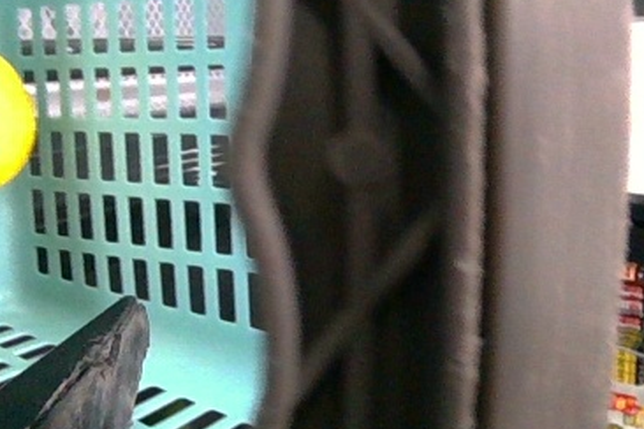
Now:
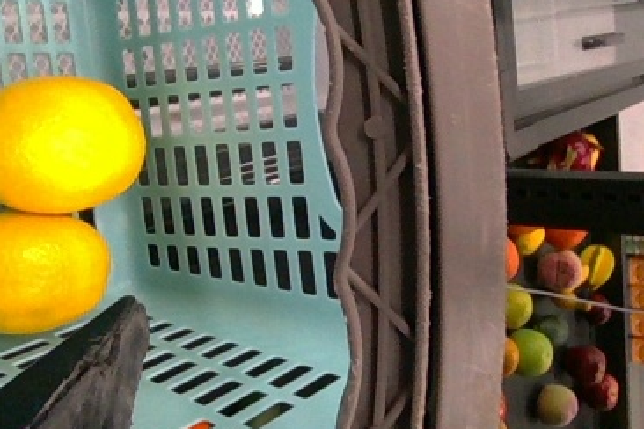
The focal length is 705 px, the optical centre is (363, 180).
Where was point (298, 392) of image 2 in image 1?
out of view
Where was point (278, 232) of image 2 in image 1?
[194, 244]
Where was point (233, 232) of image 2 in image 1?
[139, 240]
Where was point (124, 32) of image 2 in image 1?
out of view
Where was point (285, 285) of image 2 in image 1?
[199, 308]
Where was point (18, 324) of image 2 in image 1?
out of view
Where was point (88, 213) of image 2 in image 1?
out of view
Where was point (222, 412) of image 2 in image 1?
out of view
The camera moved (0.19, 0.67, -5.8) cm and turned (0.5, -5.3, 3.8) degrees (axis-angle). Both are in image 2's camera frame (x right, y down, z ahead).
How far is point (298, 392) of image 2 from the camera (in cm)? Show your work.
Same point in image 1: out of view, so can't triangulate
Depth by eye ~ 30.8 cm
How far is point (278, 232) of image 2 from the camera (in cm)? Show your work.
Same point in image 1: (194, 244)
Lens distortion: small
Corrected for the turn = (194, 244) rotated by (-0.5, 5.3, -3.8) degrees = (266, 258)
Parallax in y = 258 - 232 = 26 px
Pixels from centre = 258 - 180 = 78 px
Depth = (focal length * move down - pixels from centre * move ahead) / parallax = (705 * 0.67 - 78 * (-5.8)) / 26 = (472.35 - (-452.4)) / 26 = 924.75 / 26 = 35.6 cm
